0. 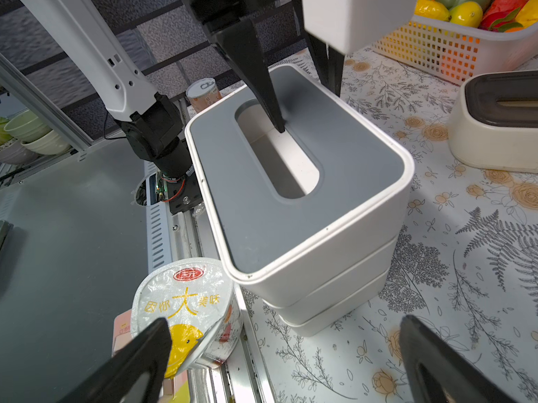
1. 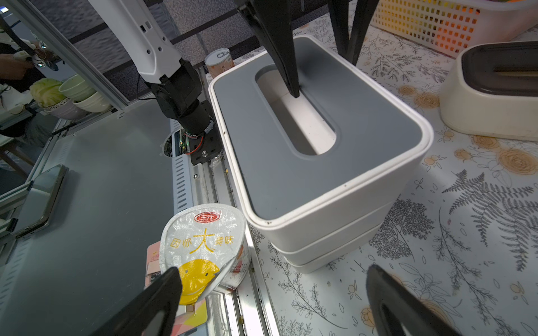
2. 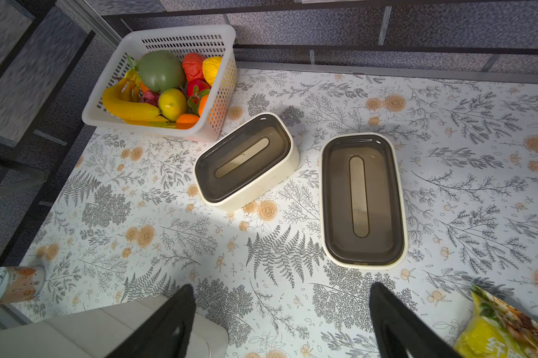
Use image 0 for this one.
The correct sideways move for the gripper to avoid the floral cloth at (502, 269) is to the left.
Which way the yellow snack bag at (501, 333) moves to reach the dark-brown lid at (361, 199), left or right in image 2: left.
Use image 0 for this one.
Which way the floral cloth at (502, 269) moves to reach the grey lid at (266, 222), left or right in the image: left.
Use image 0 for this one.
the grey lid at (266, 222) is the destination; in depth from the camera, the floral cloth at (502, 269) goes closer
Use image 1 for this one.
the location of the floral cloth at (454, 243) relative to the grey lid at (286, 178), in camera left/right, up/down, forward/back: 210 mm right, 77 mm down and 106 mm forward
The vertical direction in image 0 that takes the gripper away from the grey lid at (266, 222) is down.
